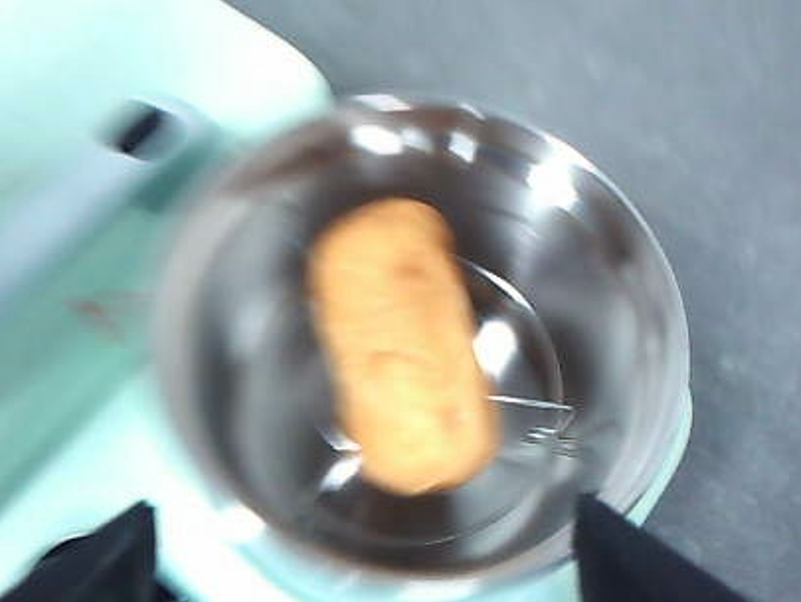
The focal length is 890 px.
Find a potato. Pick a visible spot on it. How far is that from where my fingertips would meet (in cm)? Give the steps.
Where the fingertips would meet: pixel (369, 528), depth ≈ 12.3 cm
Potato: pixel (402, 349), depth ≈ 25.2 cm
Ahead = object depth - fingertip depth = 25.2 - 12.3 = 12.9 cm
Right of the fingertips ≈ 1.1 cm
Down from the fingertips ≈ -2.0 cm
Total distance = √(ahead² + right² + down²) = √(12.9² + 1.1² + (-2.0)²) = 13.1 cm
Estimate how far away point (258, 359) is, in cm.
28.2
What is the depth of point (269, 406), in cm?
27.8
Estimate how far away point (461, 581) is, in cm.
22.7
